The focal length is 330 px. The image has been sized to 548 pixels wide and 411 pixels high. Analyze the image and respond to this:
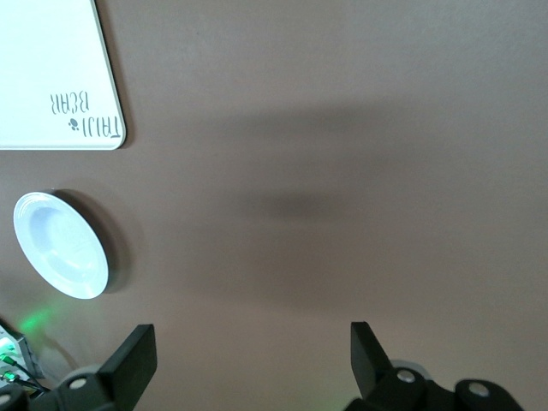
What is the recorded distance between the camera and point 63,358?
84.1cm

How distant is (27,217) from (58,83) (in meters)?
0.27

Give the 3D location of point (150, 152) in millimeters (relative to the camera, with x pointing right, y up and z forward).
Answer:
(-184, 79, 484)

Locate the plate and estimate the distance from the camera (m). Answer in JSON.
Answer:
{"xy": [59, 245], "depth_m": 0.640}

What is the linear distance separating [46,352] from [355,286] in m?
0.87

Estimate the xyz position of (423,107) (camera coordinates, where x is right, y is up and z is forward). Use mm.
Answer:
(150, 101, 336)

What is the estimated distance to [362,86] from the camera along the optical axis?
0.35m

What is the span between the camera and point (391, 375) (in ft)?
0.35

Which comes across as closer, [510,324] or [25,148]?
[510,324]

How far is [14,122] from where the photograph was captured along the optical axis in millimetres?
556

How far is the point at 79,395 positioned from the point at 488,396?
0.12m

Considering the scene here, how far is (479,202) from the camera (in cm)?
35.1

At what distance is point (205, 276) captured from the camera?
1.781 feet

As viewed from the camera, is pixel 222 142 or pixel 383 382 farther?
pixel 222 142

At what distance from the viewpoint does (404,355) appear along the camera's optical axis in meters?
0.46

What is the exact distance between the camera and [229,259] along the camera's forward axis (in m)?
0.51

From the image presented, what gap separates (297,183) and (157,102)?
0.22 meters

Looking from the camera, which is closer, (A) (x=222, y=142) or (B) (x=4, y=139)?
(A) (x=222, y=142)
